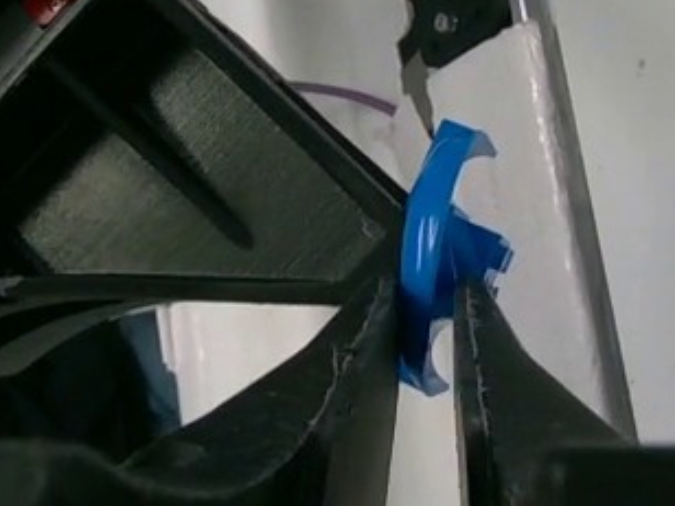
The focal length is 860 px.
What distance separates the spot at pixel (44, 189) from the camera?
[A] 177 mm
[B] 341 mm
A
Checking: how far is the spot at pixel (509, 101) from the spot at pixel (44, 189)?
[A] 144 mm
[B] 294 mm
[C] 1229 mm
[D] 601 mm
B
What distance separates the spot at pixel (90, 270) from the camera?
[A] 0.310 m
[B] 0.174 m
B
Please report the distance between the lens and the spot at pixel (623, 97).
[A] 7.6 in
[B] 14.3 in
B
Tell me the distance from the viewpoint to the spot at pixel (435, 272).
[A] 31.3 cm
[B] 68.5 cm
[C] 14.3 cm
C
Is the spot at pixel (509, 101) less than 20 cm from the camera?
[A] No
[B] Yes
A
